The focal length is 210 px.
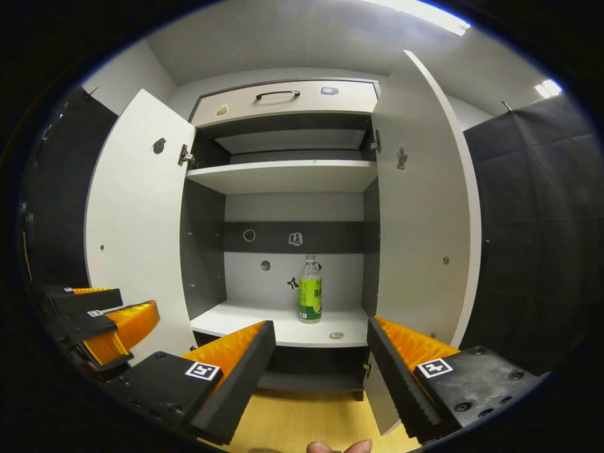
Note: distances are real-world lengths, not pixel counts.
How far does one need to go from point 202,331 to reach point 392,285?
482 mm

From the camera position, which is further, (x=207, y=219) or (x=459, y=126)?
(x=207, y=219)

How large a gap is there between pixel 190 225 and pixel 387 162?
20.42 inches

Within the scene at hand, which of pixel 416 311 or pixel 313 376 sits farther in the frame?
pixel 313 376

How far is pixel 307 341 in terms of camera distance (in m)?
0.424

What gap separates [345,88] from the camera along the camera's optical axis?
0.429 m

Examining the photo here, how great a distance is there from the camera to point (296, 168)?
18.16 inches

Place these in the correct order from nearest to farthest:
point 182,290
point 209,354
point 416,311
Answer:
point 209,354
point 416,311
point 182,290

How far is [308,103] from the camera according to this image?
0.429 metres

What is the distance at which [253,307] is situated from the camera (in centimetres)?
65.9

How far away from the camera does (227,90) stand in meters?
0.451

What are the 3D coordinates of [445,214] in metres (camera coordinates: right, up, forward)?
(0.149, 0.016, 0.172)

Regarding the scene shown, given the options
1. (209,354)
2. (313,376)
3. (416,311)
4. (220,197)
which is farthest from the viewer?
(220,197)

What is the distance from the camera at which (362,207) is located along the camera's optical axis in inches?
28.62

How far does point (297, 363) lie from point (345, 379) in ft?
0.625

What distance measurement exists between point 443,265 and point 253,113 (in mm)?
539

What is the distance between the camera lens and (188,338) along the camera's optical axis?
0.395 metres

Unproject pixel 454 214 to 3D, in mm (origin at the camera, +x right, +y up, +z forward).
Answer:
(147, 14, 155)

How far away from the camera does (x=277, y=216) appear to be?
0.750m

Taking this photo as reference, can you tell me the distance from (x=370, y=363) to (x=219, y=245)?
65.3cm

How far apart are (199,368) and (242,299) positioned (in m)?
0.741

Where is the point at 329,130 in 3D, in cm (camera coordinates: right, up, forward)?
(7.8, 32.2, 53.1)

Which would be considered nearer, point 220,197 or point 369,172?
point 369,172
